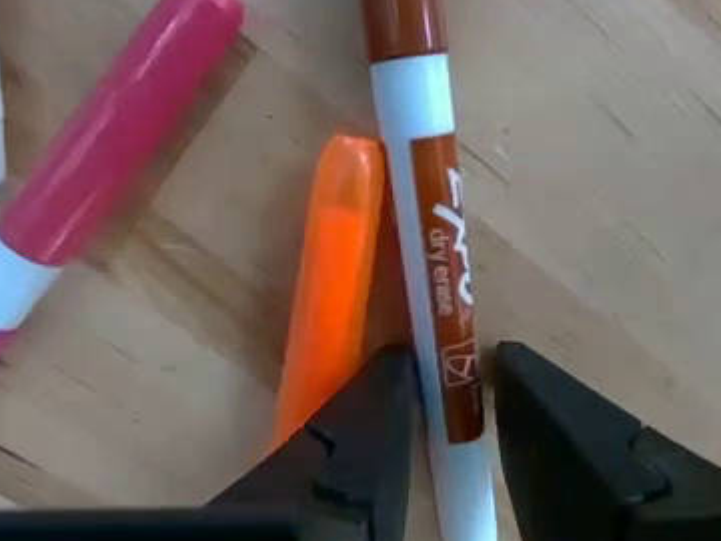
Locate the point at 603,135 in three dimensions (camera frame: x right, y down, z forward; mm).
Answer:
(38, -21, 100)

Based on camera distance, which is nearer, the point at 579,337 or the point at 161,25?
the point at 161,25

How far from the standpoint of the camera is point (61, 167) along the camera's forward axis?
9.3cm

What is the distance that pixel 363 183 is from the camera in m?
0.093

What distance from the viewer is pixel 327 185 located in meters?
0.094

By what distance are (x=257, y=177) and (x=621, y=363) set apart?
6.9cm

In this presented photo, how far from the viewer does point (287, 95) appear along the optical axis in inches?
3.83

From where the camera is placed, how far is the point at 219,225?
102mm

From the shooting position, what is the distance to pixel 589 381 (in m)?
0.111

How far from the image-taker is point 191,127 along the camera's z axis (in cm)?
9.8

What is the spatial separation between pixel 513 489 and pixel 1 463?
0.085 meters

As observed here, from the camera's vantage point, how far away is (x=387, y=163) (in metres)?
0.095

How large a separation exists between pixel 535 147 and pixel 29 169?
77 mm

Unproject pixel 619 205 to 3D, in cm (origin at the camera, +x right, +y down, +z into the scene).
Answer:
(4.2, -1.1, 10.2)

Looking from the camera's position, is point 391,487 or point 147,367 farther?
point 147,367

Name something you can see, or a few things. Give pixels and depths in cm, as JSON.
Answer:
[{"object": "pink marker", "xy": [65, 219], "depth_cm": 9.5}, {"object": "orange highlighter", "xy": [325, 277], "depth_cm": 9.6}, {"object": "brown-and-white marker", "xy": [415, 117], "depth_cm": 9.0}]

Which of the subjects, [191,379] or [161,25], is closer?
[161,25]

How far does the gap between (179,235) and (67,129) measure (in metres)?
0.022
